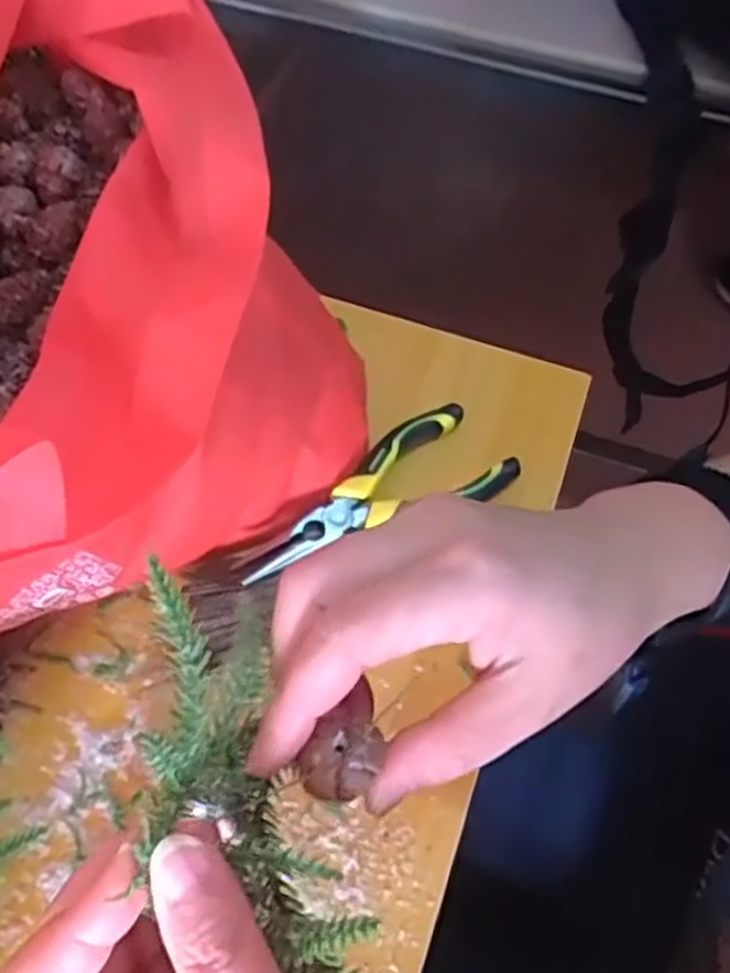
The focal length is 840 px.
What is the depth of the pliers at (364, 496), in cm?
44.0
